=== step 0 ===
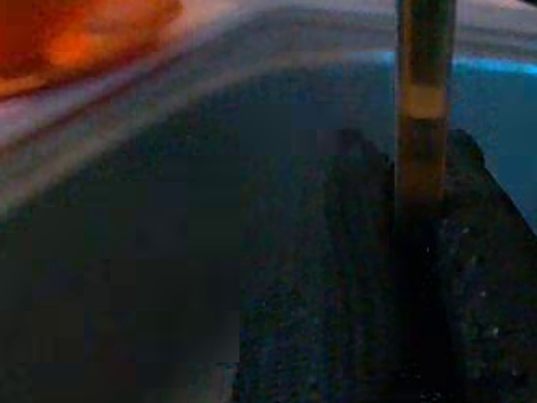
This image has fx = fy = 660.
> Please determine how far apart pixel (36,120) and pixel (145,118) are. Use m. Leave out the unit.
0.050
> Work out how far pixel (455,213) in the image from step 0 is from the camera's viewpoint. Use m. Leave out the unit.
0.070
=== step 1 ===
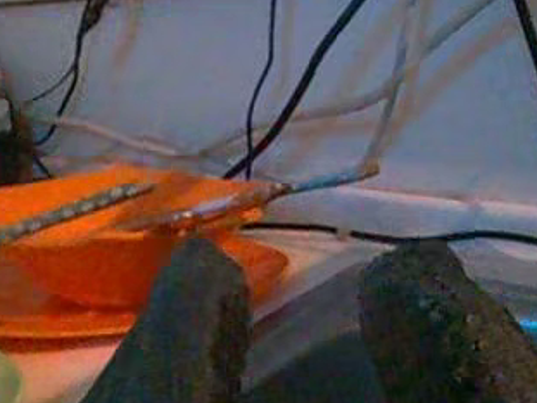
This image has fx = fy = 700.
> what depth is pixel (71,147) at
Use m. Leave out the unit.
0.697
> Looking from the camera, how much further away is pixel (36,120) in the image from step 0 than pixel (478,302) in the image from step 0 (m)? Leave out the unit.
0.253
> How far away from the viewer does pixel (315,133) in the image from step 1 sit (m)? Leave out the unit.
0.545
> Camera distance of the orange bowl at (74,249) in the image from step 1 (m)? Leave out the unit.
0.350
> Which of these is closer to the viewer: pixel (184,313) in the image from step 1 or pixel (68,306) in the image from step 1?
pixel (184,313) in the image from step 1
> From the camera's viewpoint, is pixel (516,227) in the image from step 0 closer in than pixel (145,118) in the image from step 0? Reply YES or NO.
YES.
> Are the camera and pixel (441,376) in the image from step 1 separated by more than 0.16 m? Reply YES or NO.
NO.
